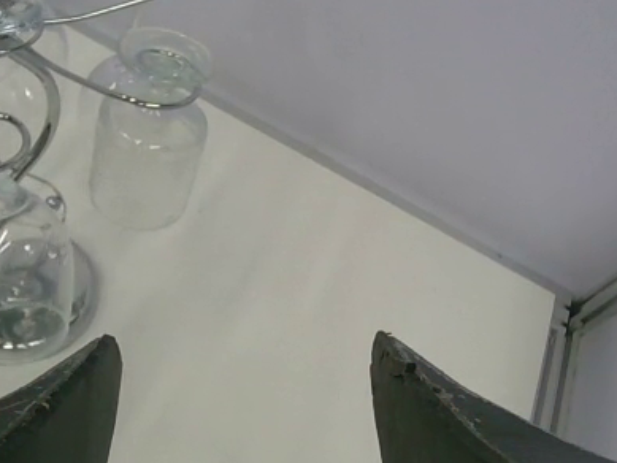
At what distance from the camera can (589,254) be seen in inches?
31.75

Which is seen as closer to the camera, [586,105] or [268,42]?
[586,105]

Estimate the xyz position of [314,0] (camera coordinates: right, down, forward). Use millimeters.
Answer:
(6, -259, 715)

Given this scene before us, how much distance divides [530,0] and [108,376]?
0.617 meters

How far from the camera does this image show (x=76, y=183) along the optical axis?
0.687m

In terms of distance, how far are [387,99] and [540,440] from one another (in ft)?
2.317

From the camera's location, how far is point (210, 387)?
60.0 centimetres

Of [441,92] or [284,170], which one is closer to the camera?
[441,92]

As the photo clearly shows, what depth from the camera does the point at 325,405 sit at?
24.80 inches

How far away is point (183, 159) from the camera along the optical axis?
0.386 meters

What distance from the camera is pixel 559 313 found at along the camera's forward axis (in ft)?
2.721

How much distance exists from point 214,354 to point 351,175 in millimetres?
329

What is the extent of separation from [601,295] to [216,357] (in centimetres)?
51.0

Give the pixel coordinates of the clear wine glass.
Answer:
[8,268]

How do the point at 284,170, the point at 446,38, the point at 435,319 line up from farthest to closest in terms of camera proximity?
the point at 284,170 > the point at 435,319 > the point at 446,38

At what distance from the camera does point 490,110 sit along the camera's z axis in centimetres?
72.4

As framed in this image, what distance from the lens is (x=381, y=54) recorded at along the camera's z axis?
2.390 feet

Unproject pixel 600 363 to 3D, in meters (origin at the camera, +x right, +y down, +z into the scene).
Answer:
(0.353, 0.161, 0.769)
